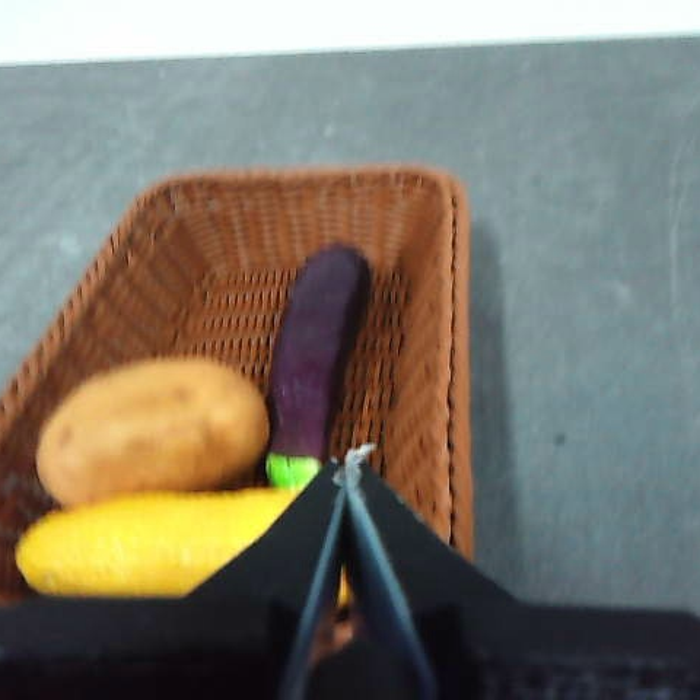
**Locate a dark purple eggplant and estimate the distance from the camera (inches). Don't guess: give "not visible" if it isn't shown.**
(314,350), 12.3 inches

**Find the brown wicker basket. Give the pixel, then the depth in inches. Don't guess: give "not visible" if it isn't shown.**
(423,314), 12.9 inches

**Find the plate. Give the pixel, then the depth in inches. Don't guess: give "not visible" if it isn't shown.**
not visible

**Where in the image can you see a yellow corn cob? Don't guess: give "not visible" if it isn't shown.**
(146,540)

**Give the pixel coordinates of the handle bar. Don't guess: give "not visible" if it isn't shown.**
not visible

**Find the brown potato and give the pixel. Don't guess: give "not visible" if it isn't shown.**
(149,430)

